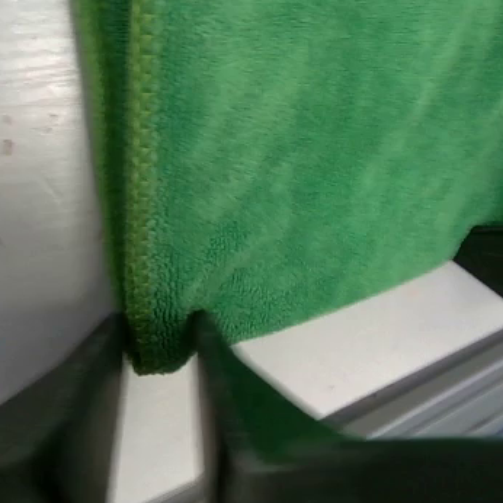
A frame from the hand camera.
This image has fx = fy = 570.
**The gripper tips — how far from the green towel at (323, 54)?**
approximately 3.1 inches

